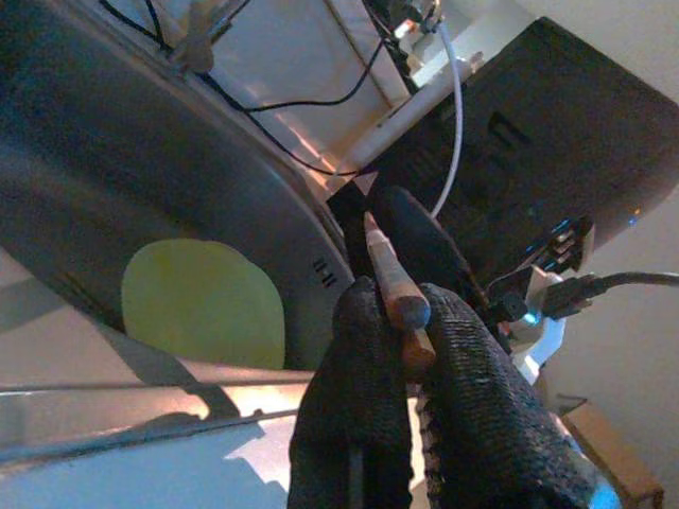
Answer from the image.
The depth of pixel (109, 409) is 14.1 cm.
Along the camera's viewing axis, pixel (312, 209) is 59.8 cm out.
From the lens, pixel (540, 187) is about 50.5 cm away.
The straight-line distance between pixel (109, 409) and pixel (540, 187) is 49.8 cm.
Going straight from pixel (221, 106) to pixel (312, 209) covers 17.6 cm.
Pixel (302, 133) has a depth from the camera of 62.7 cm.
The distance of pixel (302, 133) from pixel (242, 175) is about 12.4 cm.
Looking through the camera, pixel (221, 106) is about 52.5 cm away.
